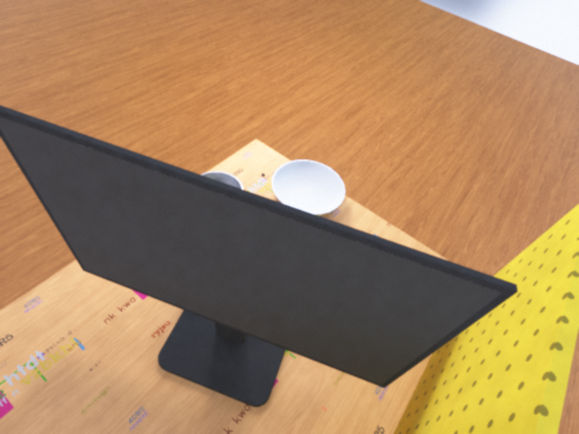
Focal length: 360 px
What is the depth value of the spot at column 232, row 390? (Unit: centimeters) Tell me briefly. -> About 63.5 centimetres from the camera.
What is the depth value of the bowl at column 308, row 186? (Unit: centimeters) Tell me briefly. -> About 98.7 centimetres from the camera.
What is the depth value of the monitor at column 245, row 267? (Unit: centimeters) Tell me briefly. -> About 44.2 centimetres from the camera.
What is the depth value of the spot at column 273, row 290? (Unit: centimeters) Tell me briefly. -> About 46.3 centimetres from the camera.
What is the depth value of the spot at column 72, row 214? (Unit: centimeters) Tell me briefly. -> About 49.0 centimetres from the camera.
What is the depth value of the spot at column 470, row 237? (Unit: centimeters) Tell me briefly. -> About 206.5 centimetres from the camera.
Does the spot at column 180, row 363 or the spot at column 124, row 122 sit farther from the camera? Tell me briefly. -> The spot at column 124, row 122 is more distant.
